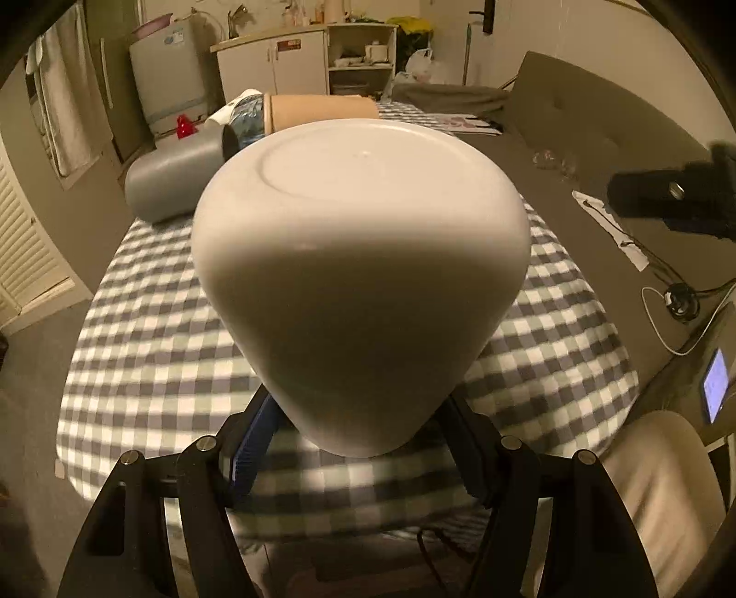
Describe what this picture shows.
A gripper holds a smooth white object, wider at the top, above a table with a checked cloth, with other cylindrical containers lying on it, a sofa to the right and cabinets at the back.
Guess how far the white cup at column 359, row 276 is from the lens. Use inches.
1.6 inches
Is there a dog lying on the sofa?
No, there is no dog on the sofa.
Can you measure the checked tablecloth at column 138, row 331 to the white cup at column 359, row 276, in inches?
6.8 inches
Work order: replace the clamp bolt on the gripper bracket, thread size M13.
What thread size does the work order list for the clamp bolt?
The work order lists a thread size of M13.
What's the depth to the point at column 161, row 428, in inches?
4.2 inches
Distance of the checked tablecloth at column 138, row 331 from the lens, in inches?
5.6 inches
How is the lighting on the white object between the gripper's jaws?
Its top is brightly lit while the side facing the camera is in shadow.
